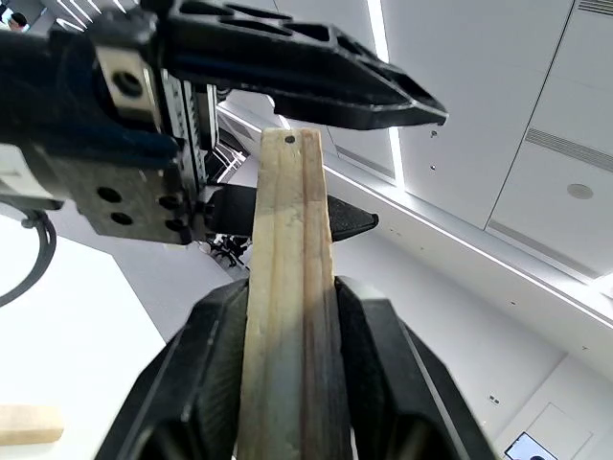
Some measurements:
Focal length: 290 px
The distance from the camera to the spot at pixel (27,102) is 96 mm.
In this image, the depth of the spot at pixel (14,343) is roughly 362 mm.
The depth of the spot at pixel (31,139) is 102 mm.
